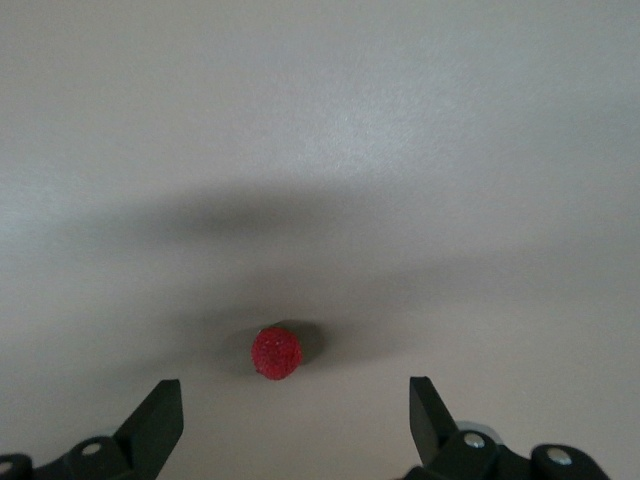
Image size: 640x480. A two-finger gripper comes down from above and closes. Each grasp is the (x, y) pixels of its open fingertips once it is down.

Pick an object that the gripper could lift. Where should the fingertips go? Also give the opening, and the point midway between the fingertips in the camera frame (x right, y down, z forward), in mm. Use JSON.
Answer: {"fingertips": [[236, 344], [317, 358]], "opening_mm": 54, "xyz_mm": [-30, 73, 257]}

